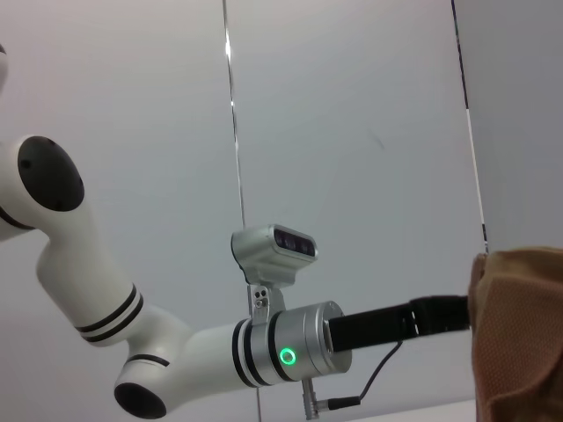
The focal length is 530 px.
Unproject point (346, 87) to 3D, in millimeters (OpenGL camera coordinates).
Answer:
(105, 224, -957)

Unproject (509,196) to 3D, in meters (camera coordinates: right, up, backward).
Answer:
(0.375, 0.027, -0.905)

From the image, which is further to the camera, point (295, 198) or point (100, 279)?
point (295, 198)

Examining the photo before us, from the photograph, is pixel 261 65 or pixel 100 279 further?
pixel 261 65

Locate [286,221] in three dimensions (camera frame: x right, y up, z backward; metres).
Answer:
(-0.002, -0.015, -0.920)

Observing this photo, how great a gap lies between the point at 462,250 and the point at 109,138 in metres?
0.65

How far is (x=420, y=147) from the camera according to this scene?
97.5 cm

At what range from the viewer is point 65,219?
0.47m

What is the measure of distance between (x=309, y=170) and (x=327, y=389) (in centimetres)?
37.4

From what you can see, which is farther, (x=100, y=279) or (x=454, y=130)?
(x=454, y=130)

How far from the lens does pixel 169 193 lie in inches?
35.12

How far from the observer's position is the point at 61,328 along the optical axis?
0.83 metres

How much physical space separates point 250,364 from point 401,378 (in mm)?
511

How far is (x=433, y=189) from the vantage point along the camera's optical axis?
973 mm

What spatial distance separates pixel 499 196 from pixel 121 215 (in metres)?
0.64

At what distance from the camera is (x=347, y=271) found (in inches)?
36.73

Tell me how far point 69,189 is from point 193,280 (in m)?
0.43

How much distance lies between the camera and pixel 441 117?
0.99 meters

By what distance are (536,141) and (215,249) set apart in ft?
1.77

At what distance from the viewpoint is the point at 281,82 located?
93.8 cm

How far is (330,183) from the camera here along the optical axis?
94.0cm
